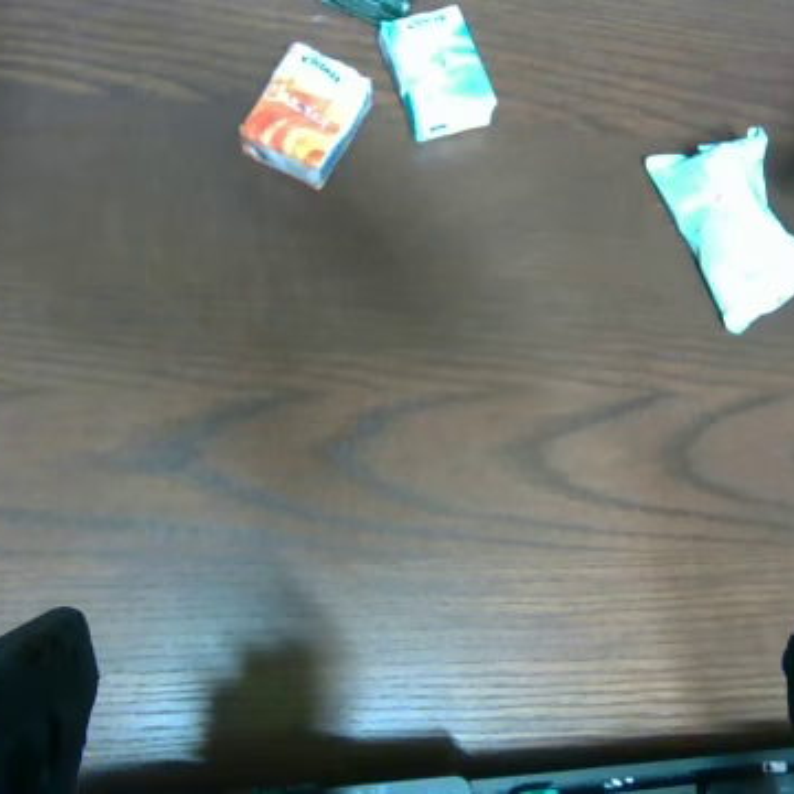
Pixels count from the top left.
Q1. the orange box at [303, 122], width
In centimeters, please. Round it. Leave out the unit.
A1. 6

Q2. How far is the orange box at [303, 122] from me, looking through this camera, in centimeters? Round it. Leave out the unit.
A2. 41

